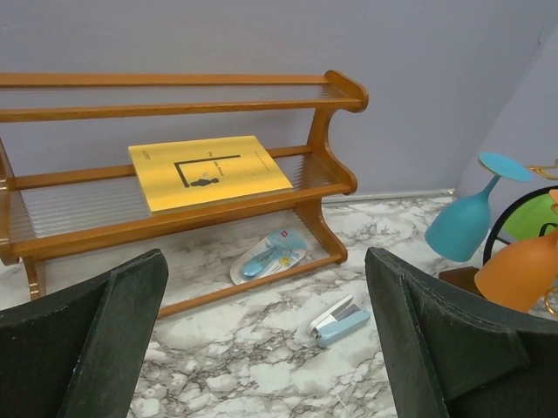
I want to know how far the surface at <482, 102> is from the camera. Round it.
~80 cm.
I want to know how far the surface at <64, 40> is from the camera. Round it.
~46 cm.
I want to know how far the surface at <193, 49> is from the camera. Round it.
~52 cm.
